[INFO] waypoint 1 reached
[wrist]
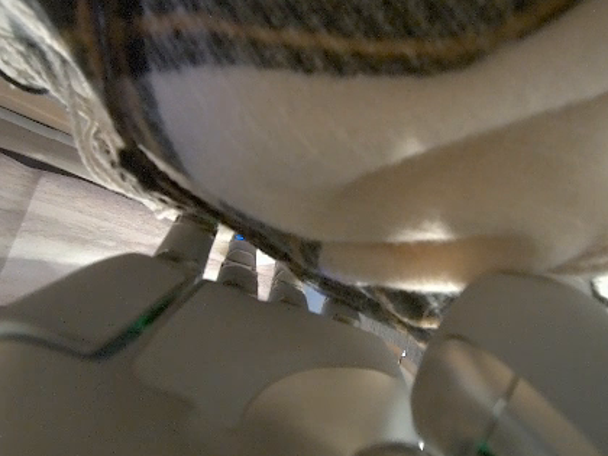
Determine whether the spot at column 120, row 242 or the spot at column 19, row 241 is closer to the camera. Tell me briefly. The spot at column 19, row 241.
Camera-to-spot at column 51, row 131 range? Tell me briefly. Close to 470 mm.
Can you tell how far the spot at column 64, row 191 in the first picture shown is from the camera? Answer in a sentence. It's roughly 467 mm from the lens.
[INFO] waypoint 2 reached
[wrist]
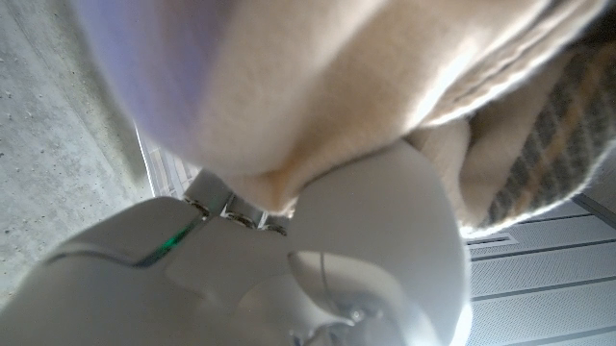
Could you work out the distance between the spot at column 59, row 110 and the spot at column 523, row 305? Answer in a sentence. My estimate is 1884 mm.
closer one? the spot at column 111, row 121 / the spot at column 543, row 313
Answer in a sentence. The spot at column 111, row 121 sits closer.
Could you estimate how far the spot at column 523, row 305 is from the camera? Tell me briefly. Roughly 1077 mm.
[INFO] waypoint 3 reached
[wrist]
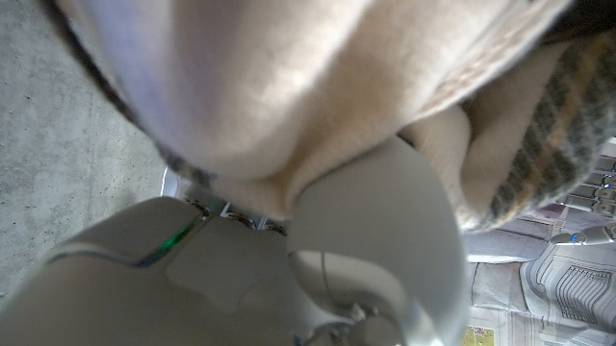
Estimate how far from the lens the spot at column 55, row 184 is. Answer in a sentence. The camera is 429 mm from the spot at column 55, row 184.
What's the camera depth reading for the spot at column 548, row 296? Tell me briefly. Around 753 mm.
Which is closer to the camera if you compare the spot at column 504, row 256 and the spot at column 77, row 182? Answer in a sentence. It's the spot at column 77, row 182.
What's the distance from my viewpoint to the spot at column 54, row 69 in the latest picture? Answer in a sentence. I'd estimate 406 mm.
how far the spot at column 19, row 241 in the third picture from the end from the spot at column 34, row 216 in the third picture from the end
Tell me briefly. 31 mm
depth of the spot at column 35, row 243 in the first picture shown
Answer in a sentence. It's roughly 458 mm from the lens.
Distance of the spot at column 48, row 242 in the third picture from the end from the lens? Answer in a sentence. It's 468 mm away.
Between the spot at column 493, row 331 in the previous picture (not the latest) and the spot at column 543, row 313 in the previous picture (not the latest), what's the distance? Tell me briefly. Roughly 301 mm in a straight line.
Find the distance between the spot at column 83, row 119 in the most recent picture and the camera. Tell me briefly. Roughly 474 mm from the viewpoint.
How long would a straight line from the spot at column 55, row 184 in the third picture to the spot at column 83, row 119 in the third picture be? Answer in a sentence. I'd say 141 mm.
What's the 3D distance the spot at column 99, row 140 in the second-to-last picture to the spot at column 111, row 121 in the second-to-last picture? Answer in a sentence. My estimate is 56 mm.
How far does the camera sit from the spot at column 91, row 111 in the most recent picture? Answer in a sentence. The spot at column 91, row 111 in the most recent picture sits about 490 mm away.
